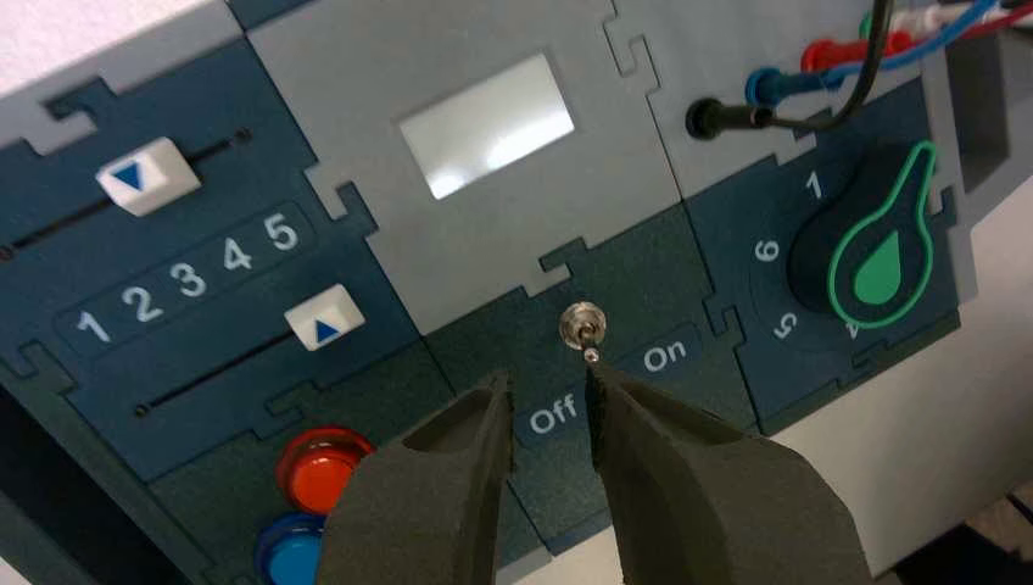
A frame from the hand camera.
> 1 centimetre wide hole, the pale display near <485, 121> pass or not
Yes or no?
No.
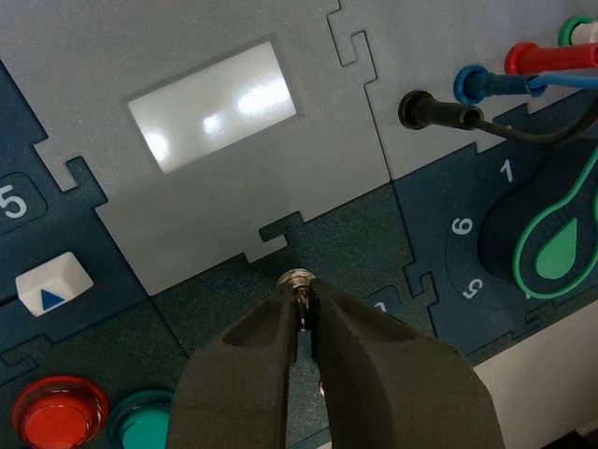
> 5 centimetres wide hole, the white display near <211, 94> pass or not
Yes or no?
Yes.
